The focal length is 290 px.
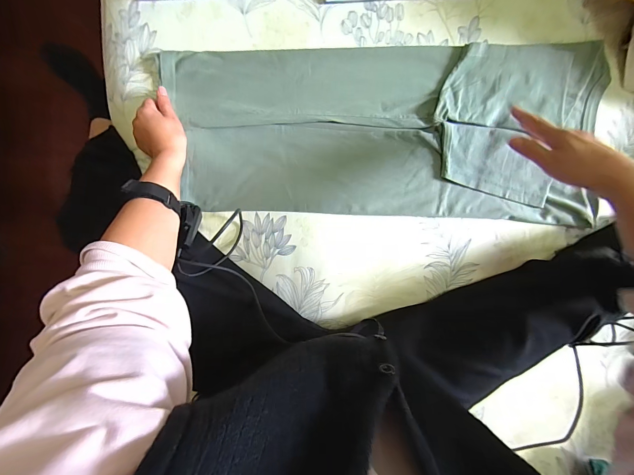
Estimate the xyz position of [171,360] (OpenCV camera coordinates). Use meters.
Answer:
(-0.123, 0.104, 0.243)

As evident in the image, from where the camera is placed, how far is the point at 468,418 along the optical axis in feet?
1.025

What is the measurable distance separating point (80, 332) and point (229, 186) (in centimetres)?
32.9

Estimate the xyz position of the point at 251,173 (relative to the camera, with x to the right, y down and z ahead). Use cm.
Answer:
(-11.4, -11.1, 50.1)

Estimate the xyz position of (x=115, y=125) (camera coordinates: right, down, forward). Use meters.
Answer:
(-0.374, -0.209, 0.535)

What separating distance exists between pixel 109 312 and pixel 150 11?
537 mm

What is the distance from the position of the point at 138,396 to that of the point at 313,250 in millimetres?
353

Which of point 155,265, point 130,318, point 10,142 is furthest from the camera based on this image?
point 10,142

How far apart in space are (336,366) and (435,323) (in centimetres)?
25.4

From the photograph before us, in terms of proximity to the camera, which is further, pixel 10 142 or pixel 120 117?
pixel 10 142

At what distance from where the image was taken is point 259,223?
50.7 cm

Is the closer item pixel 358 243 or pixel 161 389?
pixel 161 389

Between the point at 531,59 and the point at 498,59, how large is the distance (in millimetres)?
59

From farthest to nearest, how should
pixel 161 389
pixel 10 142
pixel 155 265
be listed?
pixel 10 142, pixel 155 265, pixel 161 389

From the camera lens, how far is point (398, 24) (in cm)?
49.9

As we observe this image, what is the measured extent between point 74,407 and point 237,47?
54.6cm

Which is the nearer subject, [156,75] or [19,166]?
[156,75]

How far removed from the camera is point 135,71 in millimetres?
502

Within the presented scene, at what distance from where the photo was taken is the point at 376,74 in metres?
0.495

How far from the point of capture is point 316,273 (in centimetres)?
51.7

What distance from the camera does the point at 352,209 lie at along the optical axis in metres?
0.499

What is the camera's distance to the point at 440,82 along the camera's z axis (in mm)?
494

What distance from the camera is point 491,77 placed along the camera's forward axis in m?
0.499
